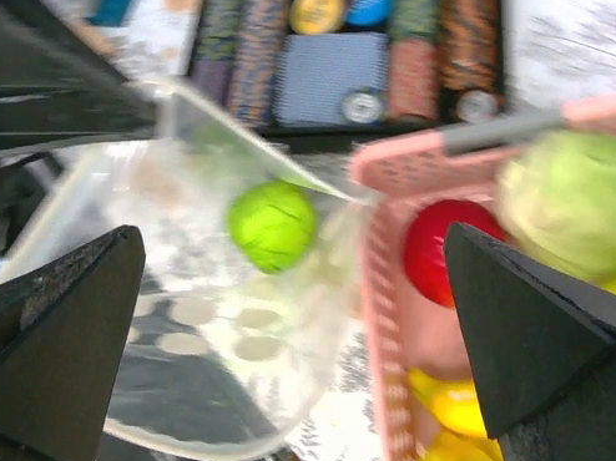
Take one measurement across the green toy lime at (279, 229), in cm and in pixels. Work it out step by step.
Actual size: about 6.2 cm
Edges: (246, 190), (302, 255)
Size in pixels = sqrt((302 - 246)^2 + (255 - 190)^2) = 86 px
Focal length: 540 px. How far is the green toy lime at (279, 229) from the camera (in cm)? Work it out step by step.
Depth = focal length * actual size / size in pixels = 540 * 6.2 / 86 = 38.9 cm
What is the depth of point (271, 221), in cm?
37.0
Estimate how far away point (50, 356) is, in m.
0.094
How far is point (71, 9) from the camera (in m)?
0.631
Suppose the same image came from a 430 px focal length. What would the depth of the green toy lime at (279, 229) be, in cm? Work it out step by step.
Depth = focal length * actual size / size in pixels = 430 * 6.2 / 86 = 31.0 cm
